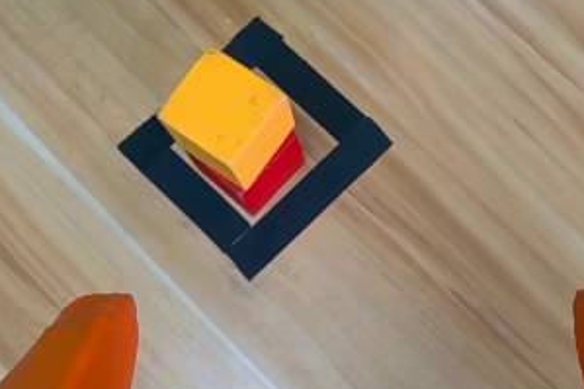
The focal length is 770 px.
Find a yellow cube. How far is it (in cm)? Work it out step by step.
Pixel: (229, 118)
Edges: (182, 81), (273, 151)
Span in the image = √((273 - 182)² + (151 - 81)²) = 115 px
Real span ≈ 4.8 cm
Distance from the camera = focal length × real span / span in the image = 770 × 4.8 / 115 = 32.1 cm
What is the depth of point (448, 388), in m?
0.374
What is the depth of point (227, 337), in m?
0.384
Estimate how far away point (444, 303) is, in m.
0.380
